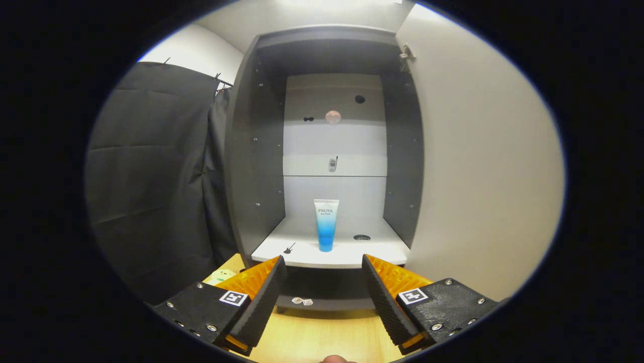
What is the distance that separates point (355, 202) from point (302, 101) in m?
0.426

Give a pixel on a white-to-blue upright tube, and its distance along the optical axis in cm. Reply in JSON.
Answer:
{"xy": [325, 224], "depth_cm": 31.1}

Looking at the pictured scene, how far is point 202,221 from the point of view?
69.2cm

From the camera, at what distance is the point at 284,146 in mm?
498

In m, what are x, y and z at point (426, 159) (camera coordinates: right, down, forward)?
(0.175, -0.057, 0.246)

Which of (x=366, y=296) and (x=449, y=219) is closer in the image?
(x=449, y=219)

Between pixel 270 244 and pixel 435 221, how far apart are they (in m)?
0.337

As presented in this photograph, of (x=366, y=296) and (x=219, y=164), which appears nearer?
(x=366, y=296)

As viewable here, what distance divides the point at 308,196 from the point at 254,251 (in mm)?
261

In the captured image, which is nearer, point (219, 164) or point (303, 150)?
point (303, 150)

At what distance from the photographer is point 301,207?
0.518 meters

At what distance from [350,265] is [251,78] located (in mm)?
482

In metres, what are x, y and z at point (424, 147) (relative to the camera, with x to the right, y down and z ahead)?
(0.177, -0.083, 0.250)

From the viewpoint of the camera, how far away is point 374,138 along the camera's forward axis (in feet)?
1.586

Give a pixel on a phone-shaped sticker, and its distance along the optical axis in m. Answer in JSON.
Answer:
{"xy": [332, 164], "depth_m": 0.496}

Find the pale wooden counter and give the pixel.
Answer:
(322, 337)

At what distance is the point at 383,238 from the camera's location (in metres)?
0.377

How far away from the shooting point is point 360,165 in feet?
1.618

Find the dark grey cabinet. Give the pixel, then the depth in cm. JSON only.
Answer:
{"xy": [251, 166], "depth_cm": 30.9}

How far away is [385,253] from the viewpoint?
30.5 centimetres

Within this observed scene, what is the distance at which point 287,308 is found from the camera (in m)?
0.310
